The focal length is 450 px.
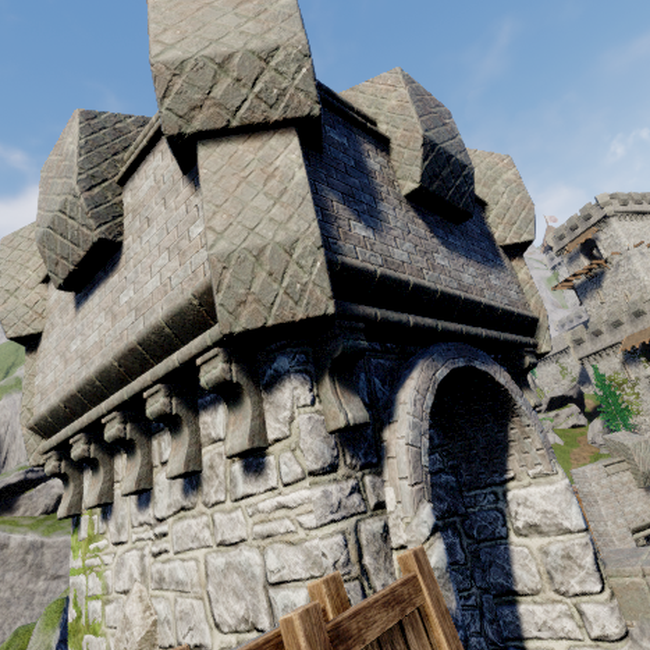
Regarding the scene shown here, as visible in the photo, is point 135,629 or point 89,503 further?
point 89,503

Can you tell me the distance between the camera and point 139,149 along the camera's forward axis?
4.87 m

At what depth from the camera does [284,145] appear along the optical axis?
3768mm

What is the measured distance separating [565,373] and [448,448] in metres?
78.9

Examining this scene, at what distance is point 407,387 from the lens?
14.0ft

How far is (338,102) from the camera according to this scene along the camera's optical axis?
201 inches

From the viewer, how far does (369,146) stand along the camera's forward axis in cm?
512

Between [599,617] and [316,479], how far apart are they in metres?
4.35

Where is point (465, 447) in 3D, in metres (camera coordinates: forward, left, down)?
(6.55, -2.06, 1.74)

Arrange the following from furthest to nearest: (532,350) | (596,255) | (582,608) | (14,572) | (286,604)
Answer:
(596,255) > (14,572) > (532,350) > (582,608) > (286,604)

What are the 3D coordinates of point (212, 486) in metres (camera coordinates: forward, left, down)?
(4.22, 1.00, 1.42)

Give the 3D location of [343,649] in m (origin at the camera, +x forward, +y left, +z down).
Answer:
(2.19, -0.09, 1.47)

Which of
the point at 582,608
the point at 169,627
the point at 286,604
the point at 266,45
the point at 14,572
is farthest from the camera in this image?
the point at 14,572

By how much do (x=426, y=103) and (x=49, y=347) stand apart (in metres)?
6.23

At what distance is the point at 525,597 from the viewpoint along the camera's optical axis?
233 inches

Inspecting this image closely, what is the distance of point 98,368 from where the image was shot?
4993mm

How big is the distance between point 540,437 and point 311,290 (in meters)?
4.21

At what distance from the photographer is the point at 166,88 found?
370 cm

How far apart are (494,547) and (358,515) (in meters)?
3.72

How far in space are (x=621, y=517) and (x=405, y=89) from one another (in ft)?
67.0

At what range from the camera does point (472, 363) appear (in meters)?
5.32

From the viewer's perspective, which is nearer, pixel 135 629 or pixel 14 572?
pixel 135 629

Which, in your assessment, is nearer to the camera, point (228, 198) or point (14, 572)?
point (228, 198)
